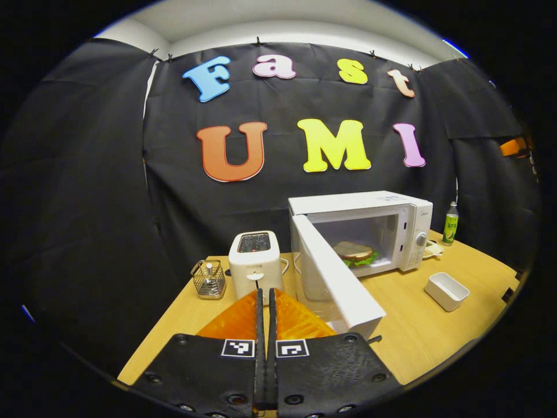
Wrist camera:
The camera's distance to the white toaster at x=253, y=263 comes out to 0.370 m.
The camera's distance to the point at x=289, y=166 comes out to 0.787 m.
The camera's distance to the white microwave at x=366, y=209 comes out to 0.406 m.
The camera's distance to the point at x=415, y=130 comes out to 0.773 m.
